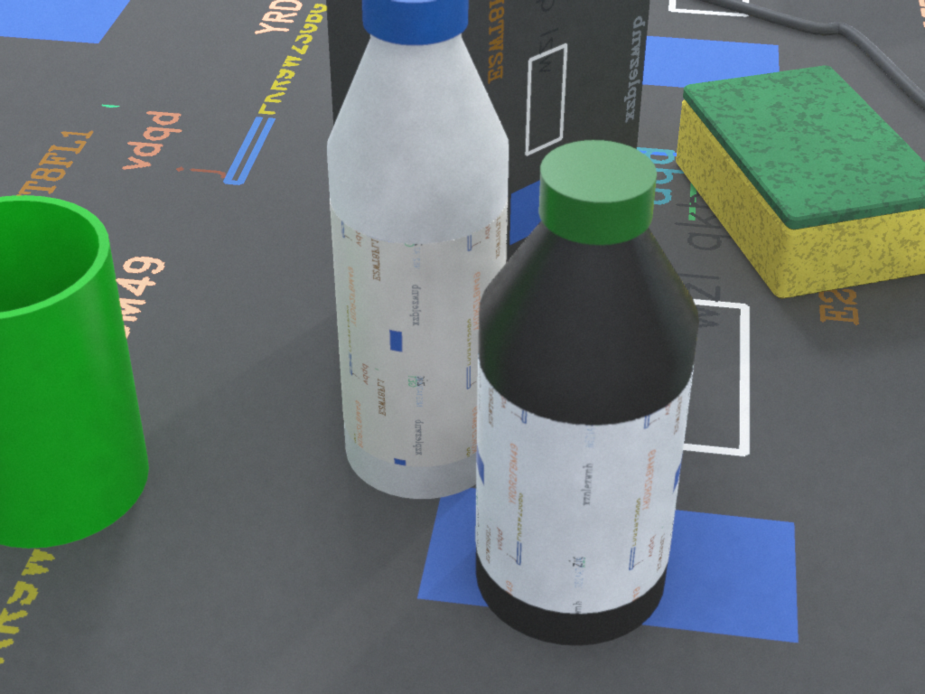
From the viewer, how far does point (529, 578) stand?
44.1 cm

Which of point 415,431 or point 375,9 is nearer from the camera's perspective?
point 375,9

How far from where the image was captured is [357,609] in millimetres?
465

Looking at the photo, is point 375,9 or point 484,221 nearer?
point 375,9

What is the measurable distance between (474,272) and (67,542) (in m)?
0.163

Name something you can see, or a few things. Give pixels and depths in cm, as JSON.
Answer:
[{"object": "bottle", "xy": [582, 406], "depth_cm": 39.4}]

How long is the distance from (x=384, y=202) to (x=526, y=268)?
0.188 feet

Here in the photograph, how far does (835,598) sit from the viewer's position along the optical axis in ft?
1.540

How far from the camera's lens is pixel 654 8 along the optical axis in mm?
794

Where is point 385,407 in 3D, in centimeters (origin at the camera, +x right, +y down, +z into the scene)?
(-2.5, 1.9, 48.1)

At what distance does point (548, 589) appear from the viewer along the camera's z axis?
0.440m

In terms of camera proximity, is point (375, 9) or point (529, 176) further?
point (529, 176)

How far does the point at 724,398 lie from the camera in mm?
545

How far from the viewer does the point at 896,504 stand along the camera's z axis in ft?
1.648

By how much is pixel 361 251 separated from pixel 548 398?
8.5 cm

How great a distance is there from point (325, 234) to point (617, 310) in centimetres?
26.3

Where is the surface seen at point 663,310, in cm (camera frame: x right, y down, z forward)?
(5.3, -1.0, 39.3)

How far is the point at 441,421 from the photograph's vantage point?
1.584ft
